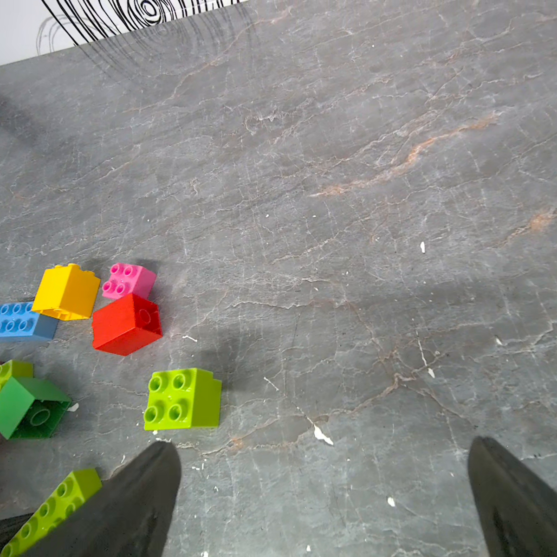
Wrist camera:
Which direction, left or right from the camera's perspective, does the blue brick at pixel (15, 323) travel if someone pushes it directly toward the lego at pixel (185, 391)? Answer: Right
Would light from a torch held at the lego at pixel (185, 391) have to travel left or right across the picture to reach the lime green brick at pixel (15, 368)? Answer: Left
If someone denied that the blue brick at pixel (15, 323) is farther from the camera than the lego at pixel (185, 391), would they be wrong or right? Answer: Wrong
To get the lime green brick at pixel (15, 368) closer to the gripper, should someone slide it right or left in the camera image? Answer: Right
